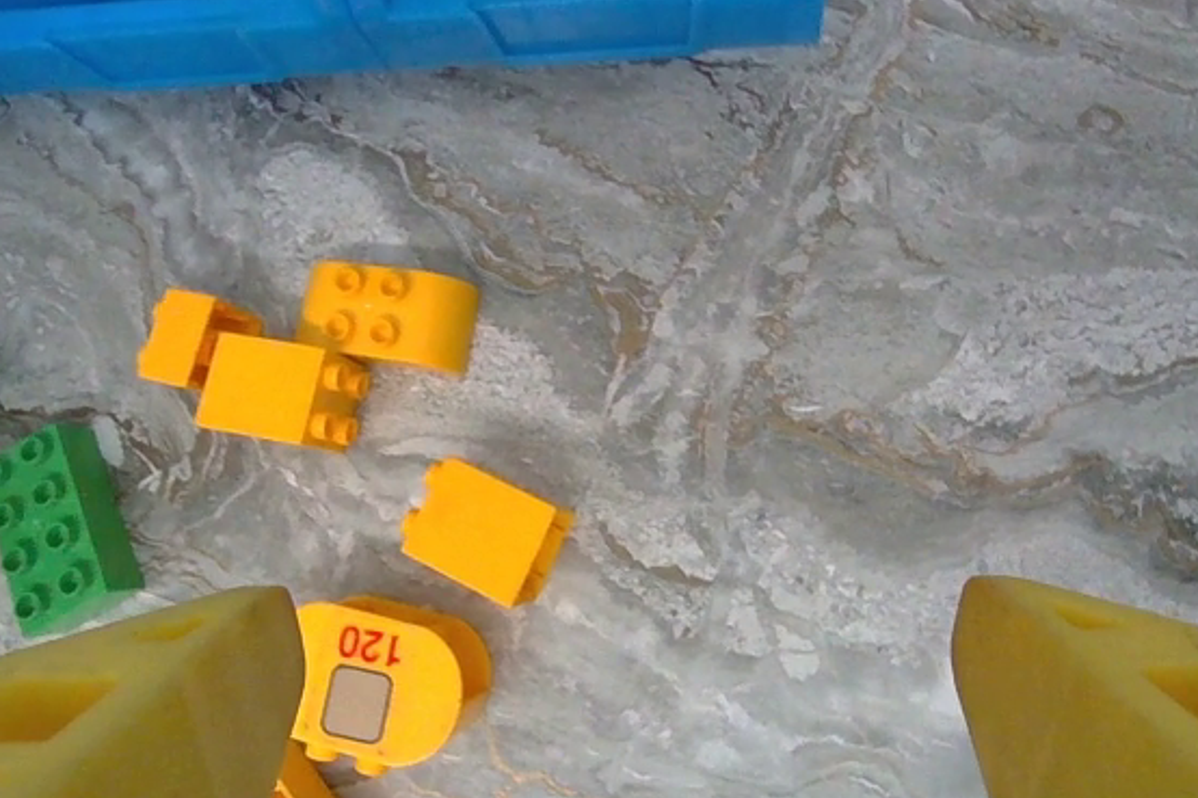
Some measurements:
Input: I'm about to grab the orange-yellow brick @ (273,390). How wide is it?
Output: About 3.2 centimeters.
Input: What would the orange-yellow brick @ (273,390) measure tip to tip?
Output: About 4.8 centimeters.
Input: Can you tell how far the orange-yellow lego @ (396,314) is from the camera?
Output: About 28.5 centimeters.
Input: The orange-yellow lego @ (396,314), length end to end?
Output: About 5.9 centimeters.
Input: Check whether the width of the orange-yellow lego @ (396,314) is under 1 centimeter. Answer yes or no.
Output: No.
